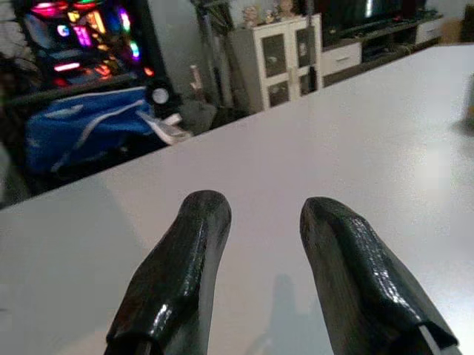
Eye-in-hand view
- How far back from the lens is the blue bag? Roughly is fine.
- around 63 cm
- Can u tell how long the blue bag is
Roughly is fine.
- around 29 cm
